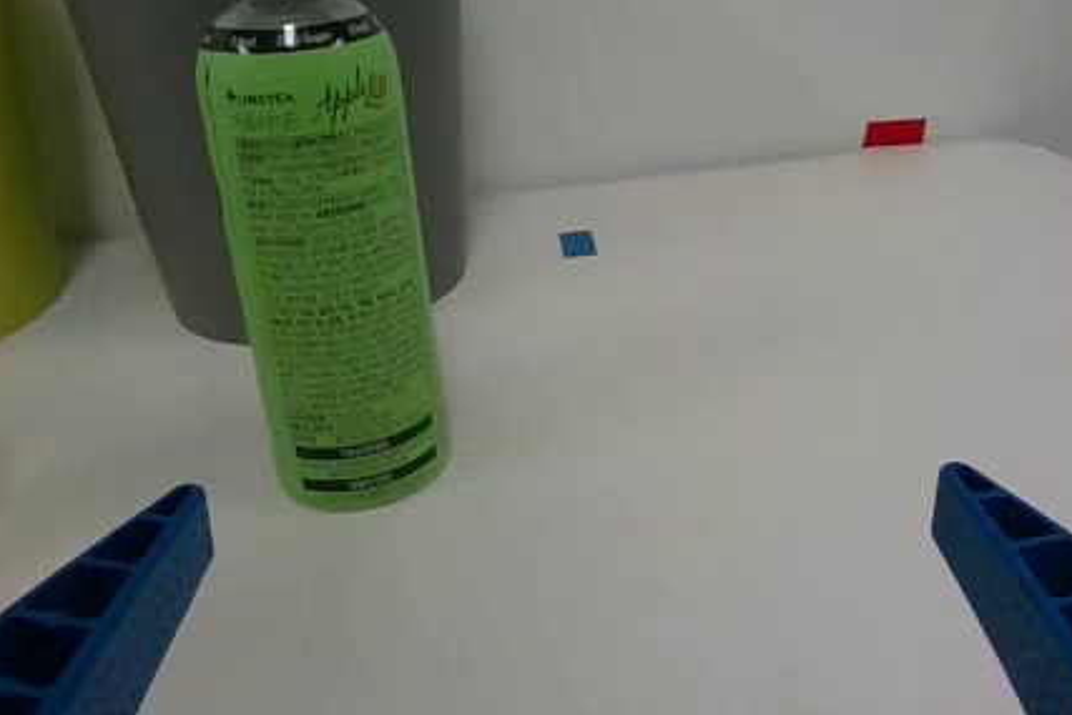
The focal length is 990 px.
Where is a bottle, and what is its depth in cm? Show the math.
Position in the image: (302, 119)
Endpoints: (224, 210), (412, 181)
Size in the image = sqrt((412 - 224)^2 + (210 - 181)^2) = 190 px
Actual size ≈ 6.0 cm
Depth = focal length * actual size / size in the image = 990 * 6.0 / 190 = 31.3 cm
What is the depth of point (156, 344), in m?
0.478
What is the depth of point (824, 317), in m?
0.459
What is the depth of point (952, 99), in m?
0.679
